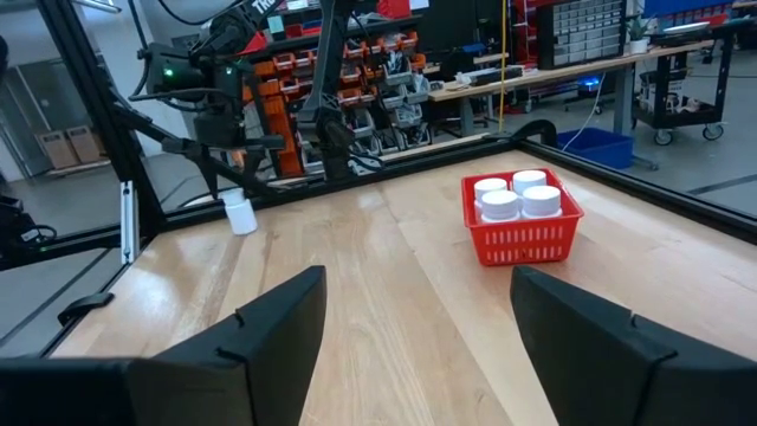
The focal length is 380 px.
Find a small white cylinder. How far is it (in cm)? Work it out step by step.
Pixel: (240, 213)
Edges: (232, 190), (247, 234)
Apparent size = sqrt((247 - 232)^2 + (234 - 190)^2) = 46 px
True size: about 7.6 cm
Distance from the camera = focal length * true size / apparent size = 380 * 7.6 / 46 = 62.8 cm
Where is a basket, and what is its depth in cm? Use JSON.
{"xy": [524, 241], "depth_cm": 39.3}
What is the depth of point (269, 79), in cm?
249.7
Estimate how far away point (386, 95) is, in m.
2.24
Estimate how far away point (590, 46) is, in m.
2.43
